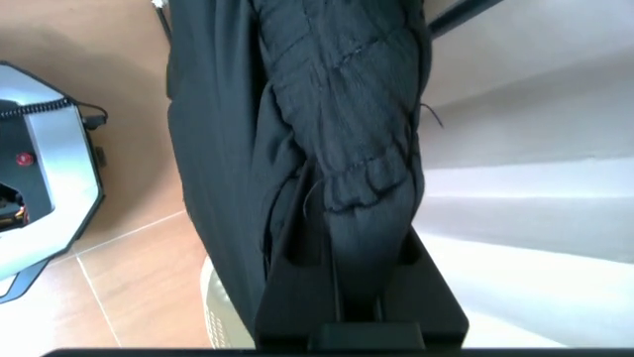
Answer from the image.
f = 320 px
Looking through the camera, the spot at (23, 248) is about 72.2 cm away.
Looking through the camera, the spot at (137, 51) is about 106.9 cm away.
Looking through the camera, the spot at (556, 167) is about 48.2 cm away.
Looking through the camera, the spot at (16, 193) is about 75.8 cm away.
